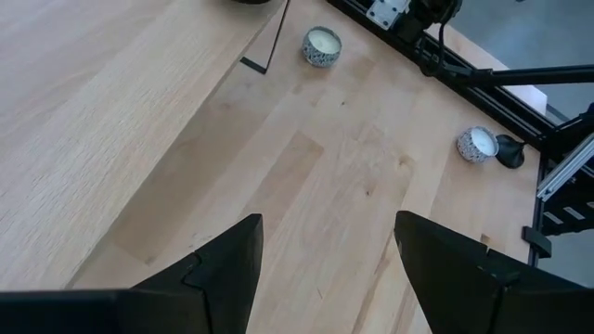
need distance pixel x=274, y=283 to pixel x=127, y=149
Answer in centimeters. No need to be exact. 22 cm.
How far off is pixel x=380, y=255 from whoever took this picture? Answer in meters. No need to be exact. 0.40 m.
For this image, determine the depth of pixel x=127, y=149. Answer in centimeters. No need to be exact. 21 cm.
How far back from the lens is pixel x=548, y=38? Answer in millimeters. 2450 mm.
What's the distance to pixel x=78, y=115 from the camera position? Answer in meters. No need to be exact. 0.21 m.
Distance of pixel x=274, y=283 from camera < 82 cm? Yes.
